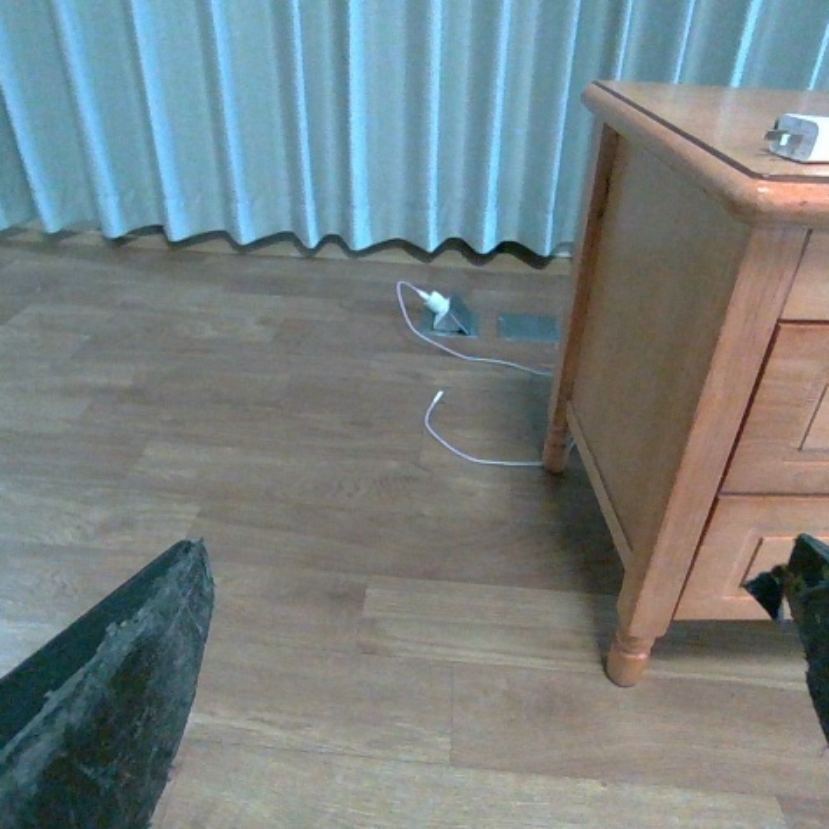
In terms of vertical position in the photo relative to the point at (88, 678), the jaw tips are further up.
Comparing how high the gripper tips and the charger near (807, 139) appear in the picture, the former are lower.
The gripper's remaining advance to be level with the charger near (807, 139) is 38.4 cm.
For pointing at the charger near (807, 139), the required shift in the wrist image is up.
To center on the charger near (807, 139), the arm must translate right.
